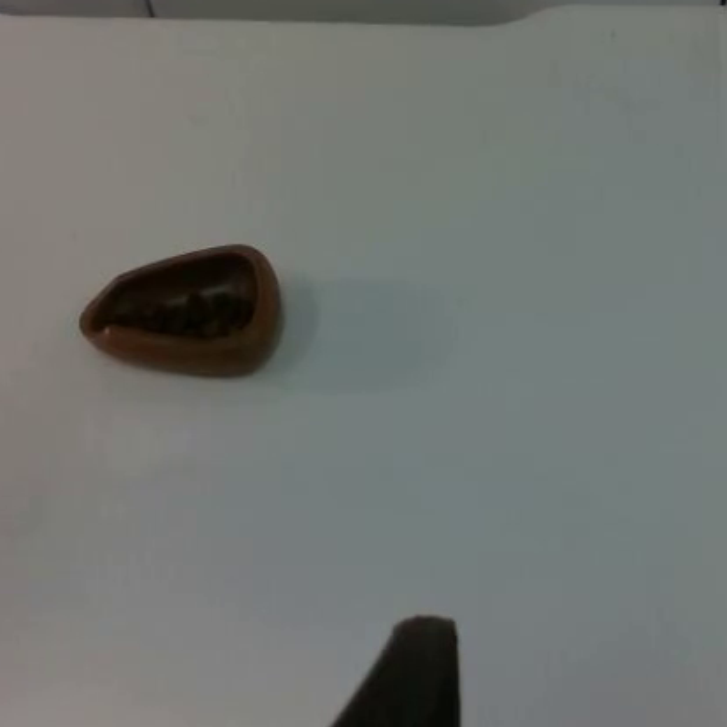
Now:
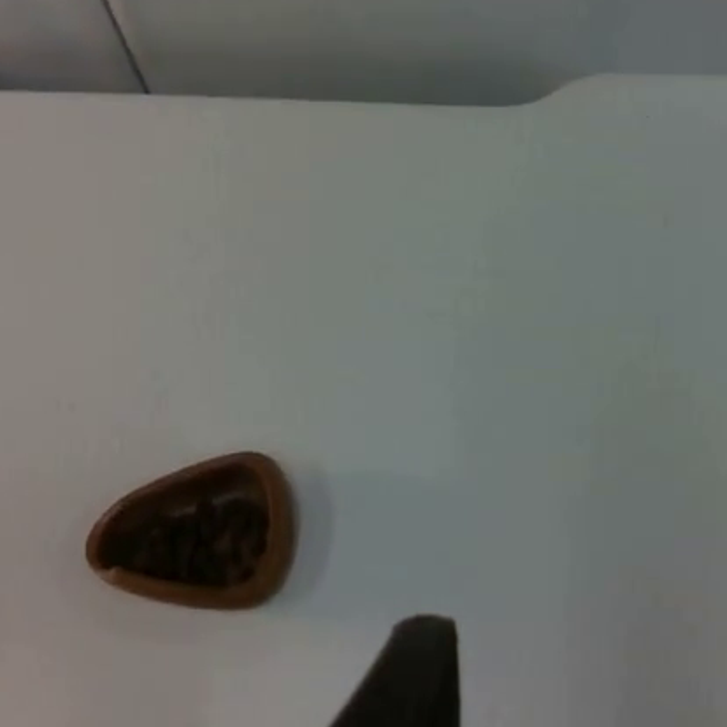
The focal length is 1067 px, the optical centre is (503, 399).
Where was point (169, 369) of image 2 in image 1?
[167, 206]
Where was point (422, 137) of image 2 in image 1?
[408, 49]
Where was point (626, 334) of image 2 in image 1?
[593, 178]
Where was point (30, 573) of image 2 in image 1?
[22, 353]
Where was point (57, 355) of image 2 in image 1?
[62, 197]
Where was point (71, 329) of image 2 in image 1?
[77, 179]
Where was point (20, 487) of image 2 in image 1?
[18, 290]
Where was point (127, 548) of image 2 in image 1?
[119, 322]
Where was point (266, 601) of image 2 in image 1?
[251, 363]
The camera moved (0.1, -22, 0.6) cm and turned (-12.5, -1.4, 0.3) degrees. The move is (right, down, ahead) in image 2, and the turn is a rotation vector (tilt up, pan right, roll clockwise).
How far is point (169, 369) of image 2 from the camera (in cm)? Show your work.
Match in image 1: (167, 206)
Lens distortion: small
Corrected for the turn = (167, 206) rotated by (12.5, 1.4, -0.3) degrees = (173, -44)
Disparity in y = -44 − 369 = -413 px
Pixels from centre = -44 − 399 = -443 px
Depth = (focal length × move down − pixels from centre × move ahead) ÷ disparity = (1067 × (-22) − (-443) × 0.6) ÷ (-413) = (-23474 − (-265.8)) ÷ (-413) = -23208.2 ÷ (-413) = 56.2 cm
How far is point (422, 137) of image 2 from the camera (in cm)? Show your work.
Match in image 1: (408, 49)
Lens distortion: small
Corrected for the turn = (408, 49) rotated by (12.5, 1.4, -0.3) degrees = (423, -232)
Disparity in y = -232 − 137 = -369 px
Pixels from centre = -232 − 399 = -631 px
Depth = (focal length × move down − pixels from centre × move ahead) ÷ disparity = (1067 × (-22) − (-631) × 0.6) ÷ (-369) = (-23474 − (-378.6)) ÷ (-369) = -23095.4 ÷ (-369) = 62.6 cm
